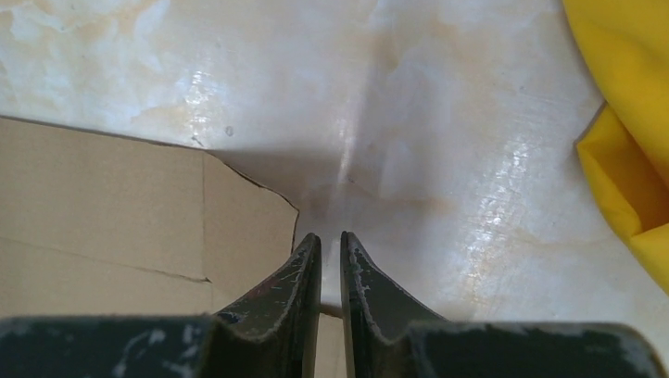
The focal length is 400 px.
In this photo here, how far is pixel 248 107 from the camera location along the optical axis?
5.76 inches

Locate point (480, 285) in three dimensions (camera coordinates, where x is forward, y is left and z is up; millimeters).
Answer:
(151, -55, -37)

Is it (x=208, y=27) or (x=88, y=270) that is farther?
(x=88, y=270)

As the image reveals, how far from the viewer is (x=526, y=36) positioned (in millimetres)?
120

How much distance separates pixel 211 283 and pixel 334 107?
0.095 meters

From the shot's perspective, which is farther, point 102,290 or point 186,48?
point 102,290

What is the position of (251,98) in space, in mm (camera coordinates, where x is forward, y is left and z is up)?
(145, 30, 33)

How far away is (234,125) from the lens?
0.150 meters

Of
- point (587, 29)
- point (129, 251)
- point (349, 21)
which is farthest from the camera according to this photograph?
point (129, 251)

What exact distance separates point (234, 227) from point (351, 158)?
0.057 meters

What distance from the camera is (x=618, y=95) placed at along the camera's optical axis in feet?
0.358

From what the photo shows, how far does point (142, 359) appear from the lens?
0.103 ft

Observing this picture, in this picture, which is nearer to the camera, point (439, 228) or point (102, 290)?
point (439, 228)

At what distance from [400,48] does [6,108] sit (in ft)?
0.542

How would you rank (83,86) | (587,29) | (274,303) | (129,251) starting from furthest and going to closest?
(129,251) > (83,86) > (587,29) > (274,303)

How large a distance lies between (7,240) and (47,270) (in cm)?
2.3

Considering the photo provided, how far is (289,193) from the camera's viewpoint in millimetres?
154

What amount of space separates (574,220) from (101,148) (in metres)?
0.182

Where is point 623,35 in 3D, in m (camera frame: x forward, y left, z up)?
(0.099, -0.073, 0.039)

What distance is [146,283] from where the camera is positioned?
184 mm

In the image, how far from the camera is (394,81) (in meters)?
0.133

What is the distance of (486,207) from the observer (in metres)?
0.140

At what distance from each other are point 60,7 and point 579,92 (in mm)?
184
